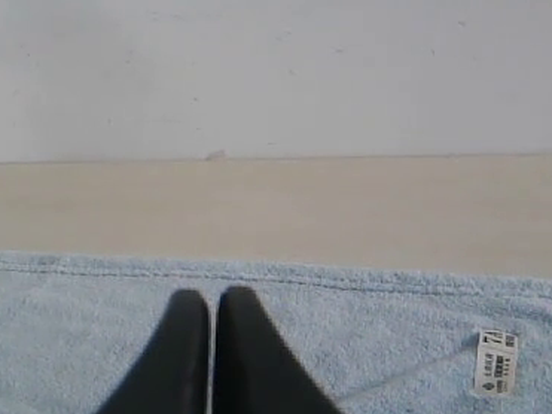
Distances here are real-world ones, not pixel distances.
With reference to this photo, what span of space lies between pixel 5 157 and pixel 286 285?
1.350 feet

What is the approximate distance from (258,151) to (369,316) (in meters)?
0.274

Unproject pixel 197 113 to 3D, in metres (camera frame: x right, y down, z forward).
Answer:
(-0.077, -0.091, 0.709)

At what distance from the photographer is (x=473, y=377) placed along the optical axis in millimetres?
430

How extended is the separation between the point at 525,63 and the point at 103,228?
38.2 centimetres

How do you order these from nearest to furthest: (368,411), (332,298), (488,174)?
(368,411) → (332,298) → (488,174)

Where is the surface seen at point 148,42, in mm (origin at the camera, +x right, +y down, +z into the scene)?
(-120, -155, 674)

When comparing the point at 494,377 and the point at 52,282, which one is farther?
the point at 52,282

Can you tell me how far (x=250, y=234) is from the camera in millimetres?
598

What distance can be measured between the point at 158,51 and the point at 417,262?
314mm

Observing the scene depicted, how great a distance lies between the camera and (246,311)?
0.108 metres

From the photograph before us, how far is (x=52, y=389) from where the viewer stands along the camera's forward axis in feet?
1.497

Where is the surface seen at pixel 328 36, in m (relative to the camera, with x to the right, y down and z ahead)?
(0.046, -0.149, 0.637)

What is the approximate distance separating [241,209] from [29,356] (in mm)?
224

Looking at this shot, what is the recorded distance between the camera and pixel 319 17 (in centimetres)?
62.8

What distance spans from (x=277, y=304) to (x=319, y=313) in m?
0.030

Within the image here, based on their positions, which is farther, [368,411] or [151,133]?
[151,133]

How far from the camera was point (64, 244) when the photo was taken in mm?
616

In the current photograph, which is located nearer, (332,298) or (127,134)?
(332,298)

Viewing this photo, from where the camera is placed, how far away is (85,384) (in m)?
0.456

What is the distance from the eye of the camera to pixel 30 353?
0.490 meters

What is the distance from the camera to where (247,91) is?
2.243 ft

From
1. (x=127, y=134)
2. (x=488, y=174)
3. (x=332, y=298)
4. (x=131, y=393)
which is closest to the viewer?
(x=131, y=393)
